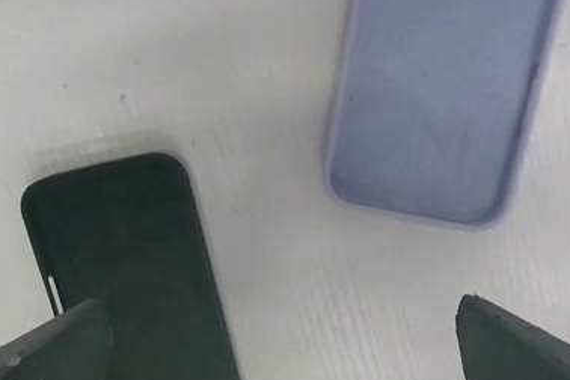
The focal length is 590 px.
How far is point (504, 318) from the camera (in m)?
0.12
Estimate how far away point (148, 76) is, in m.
0.25
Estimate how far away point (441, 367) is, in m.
0.26
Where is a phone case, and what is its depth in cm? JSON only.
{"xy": [456, 0], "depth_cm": 22.3}
